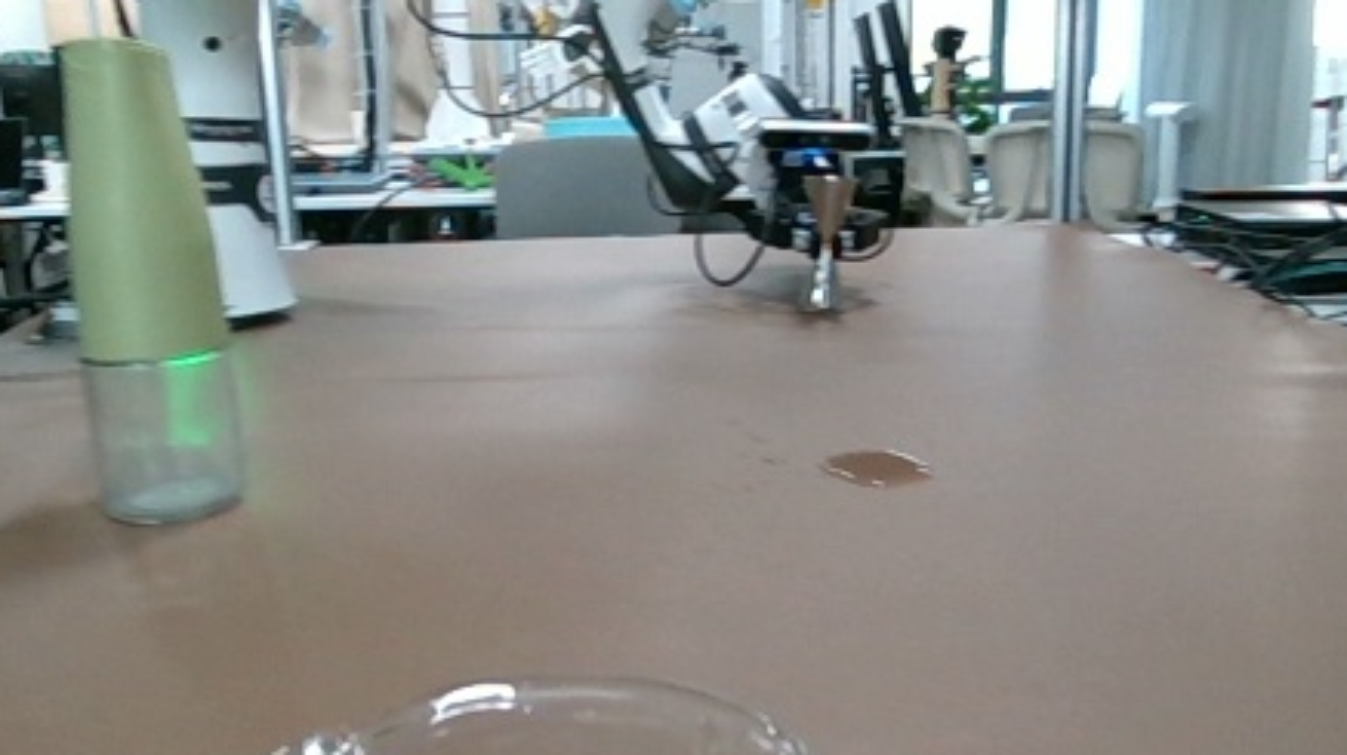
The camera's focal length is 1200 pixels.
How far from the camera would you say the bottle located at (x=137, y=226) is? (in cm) ~56.8cm
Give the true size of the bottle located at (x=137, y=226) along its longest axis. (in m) ~0.231m
